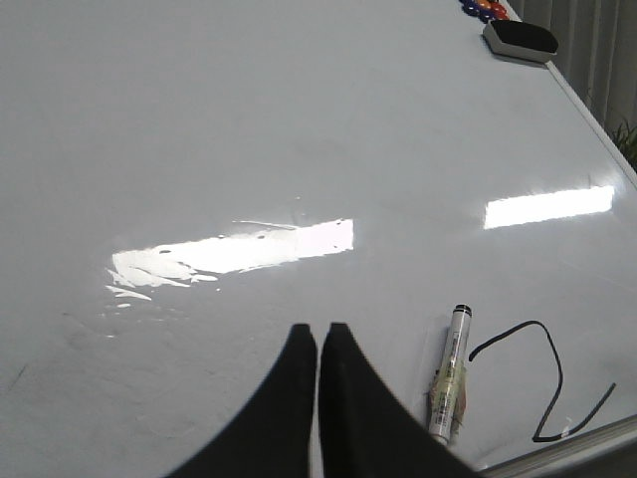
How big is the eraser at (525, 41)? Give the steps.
True size ≈ 12.1 cm
Edges: (482, 33), (558, 48)
Size in the image = √((558 - 482)² + (48 - 33)²) = 77 px
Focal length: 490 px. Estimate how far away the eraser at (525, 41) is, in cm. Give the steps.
Distance = focal length · true size / size in the image = 490 · 12.1 / 77 = 77.0 cm
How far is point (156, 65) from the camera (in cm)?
46.9
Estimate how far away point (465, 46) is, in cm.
69.1
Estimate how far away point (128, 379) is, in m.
0.317
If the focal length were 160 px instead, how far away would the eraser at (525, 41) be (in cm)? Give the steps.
Distance = focal length · true size / size in the image = 160 · 12.1 / 77 = 25.1 cm
